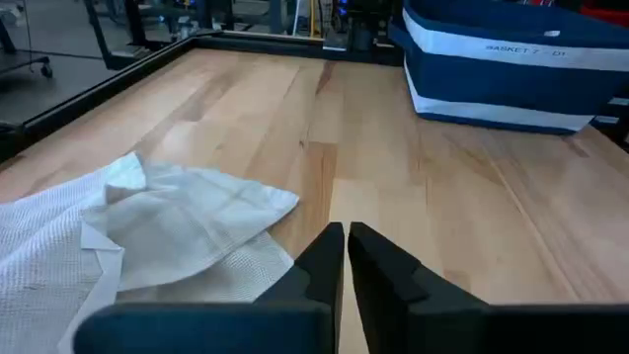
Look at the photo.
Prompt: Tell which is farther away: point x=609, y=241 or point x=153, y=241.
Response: Point x=609, y=241.

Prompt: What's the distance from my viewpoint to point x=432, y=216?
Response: About 0.319 metres.

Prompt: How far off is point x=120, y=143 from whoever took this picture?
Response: About 0.411 metres.

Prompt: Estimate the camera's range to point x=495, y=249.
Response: About 0.284 metres.

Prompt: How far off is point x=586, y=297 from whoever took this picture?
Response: About 0.243 metres.

